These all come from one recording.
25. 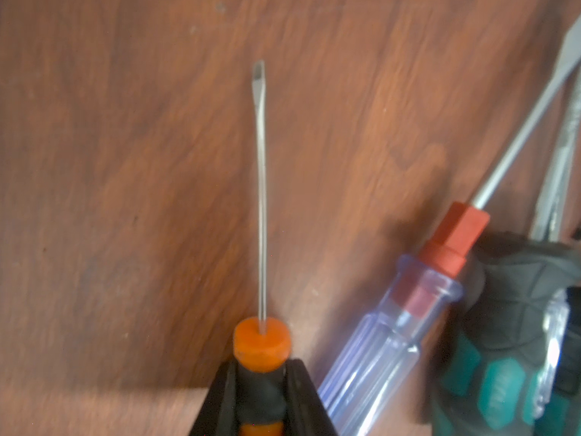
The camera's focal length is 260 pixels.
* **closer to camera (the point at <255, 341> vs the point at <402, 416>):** The point at <255, 341>
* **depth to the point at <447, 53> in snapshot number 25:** 8.9 centimeters
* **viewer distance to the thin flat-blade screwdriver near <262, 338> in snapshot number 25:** 7.7 centimeters
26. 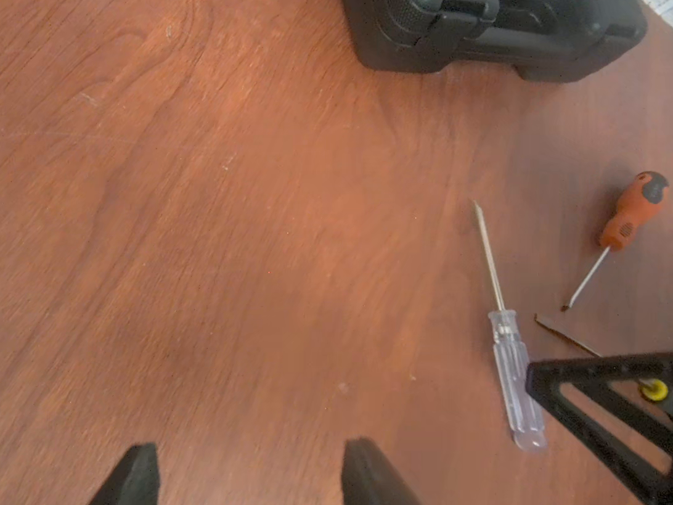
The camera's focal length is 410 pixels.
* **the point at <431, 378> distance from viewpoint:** 26.6 centimeters
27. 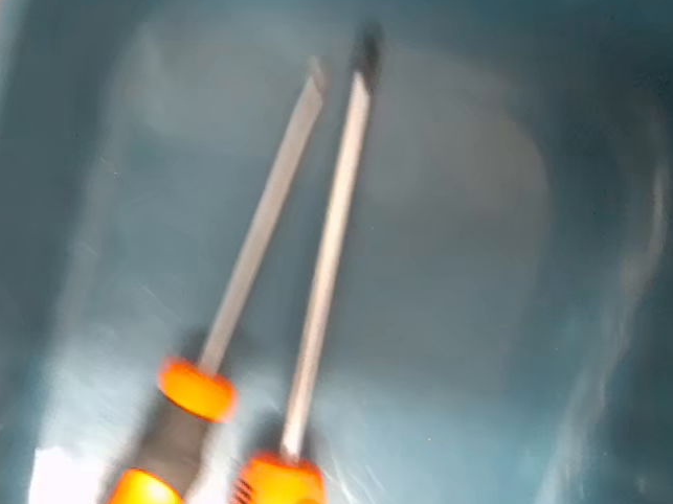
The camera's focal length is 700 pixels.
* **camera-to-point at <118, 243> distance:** 17.4 centimeters
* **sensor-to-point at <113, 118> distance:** 17.0 centimeters
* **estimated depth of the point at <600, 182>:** 19.3 centimeters
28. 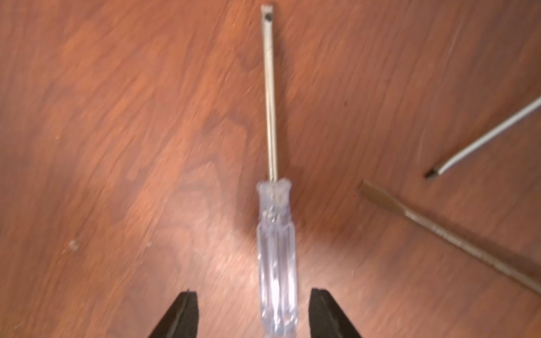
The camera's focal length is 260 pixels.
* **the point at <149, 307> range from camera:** 14.5 centimeters
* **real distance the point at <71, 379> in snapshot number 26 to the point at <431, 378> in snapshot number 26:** 19.6 centimeters
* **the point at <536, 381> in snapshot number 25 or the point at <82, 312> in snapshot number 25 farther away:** The point at <536, 381> in snapshot number 25
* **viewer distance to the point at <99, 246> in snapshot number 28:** 14.2 centimeters
